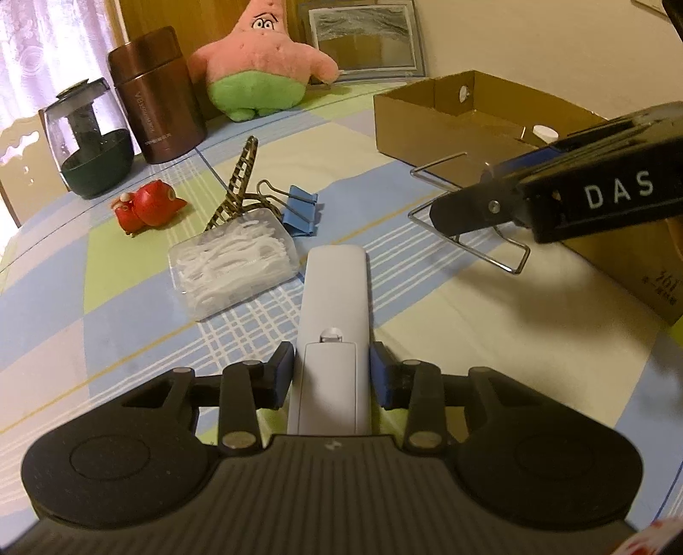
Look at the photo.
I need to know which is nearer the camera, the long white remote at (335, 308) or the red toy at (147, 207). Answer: the long white remote
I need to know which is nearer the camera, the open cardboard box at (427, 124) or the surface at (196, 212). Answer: the open cardboard box at (427, 124)
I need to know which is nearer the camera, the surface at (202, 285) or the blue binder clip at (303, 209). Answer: the surface at (202, 285)
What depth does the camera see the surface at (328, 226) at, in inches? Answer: 9.7 in
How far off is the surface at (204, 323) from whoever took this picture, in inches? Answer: 7.8 in
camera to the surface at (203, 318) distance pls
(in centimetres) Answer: 19.8 cm
